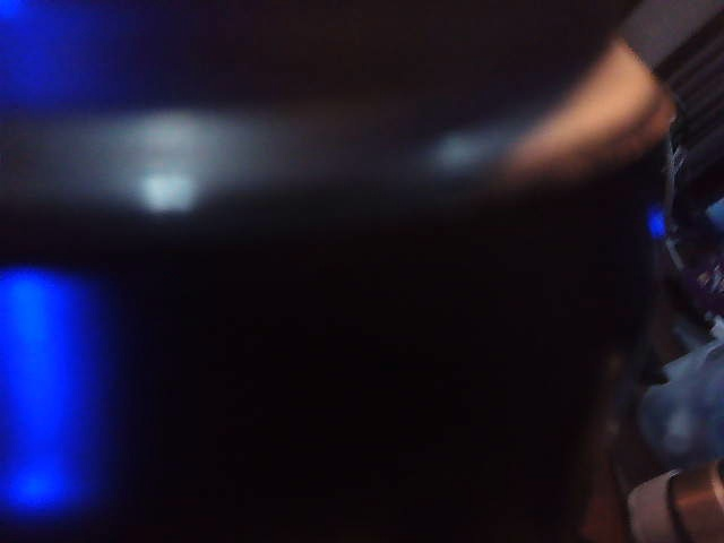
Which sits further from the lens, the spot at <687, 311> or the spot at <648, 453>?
the spot at <687, 311>

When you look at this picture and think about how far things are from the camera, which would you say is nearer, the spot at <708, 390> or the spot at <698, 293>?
the spot at <708, 390>

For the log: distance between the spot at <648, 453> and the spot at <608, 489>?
approx. 6.6 cm

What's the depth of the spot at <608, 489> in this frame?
approx. 31.5 cm

